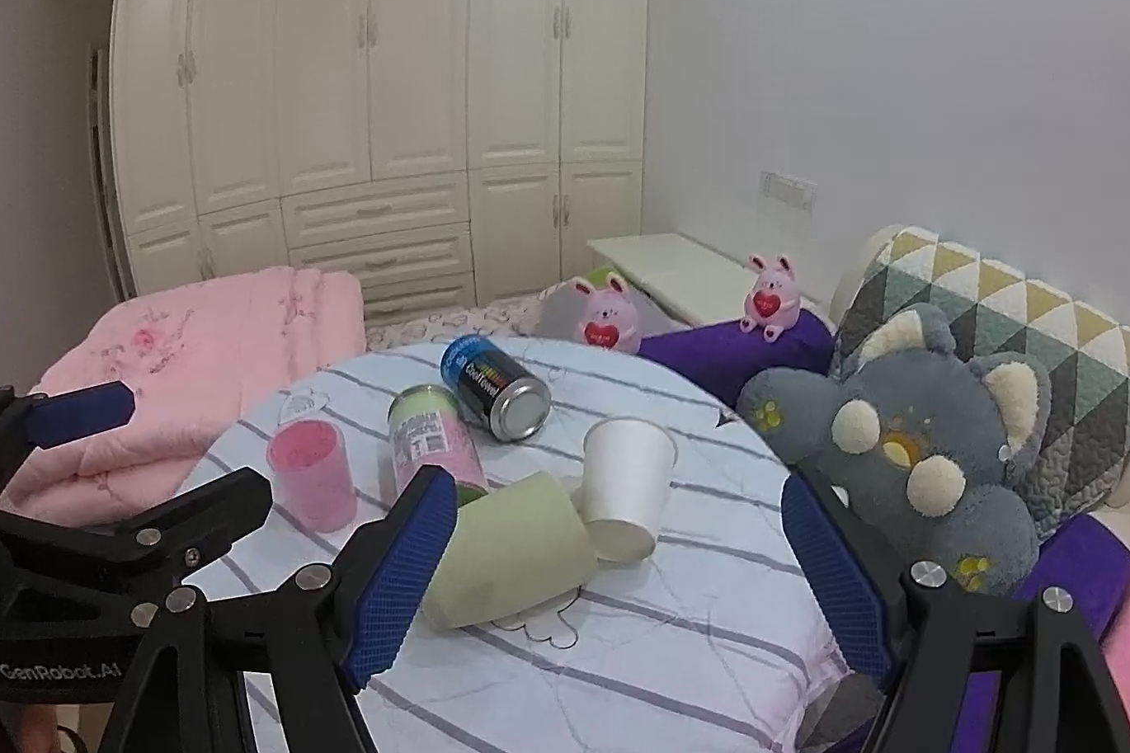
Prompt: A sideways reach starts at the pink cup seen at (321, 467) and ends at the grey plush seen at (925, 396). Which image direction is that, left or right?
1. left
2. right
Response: 2

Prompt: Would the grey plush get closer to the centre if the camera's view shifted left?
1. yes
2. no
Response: 2

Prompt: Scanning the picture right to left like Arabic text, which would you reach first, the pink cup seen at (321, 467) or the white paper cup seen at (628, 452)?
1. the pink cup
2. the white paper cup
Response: 2

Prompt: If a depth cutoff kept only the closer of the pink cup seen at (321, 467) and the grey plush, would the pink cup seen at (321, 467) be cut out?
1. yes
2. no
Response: 2

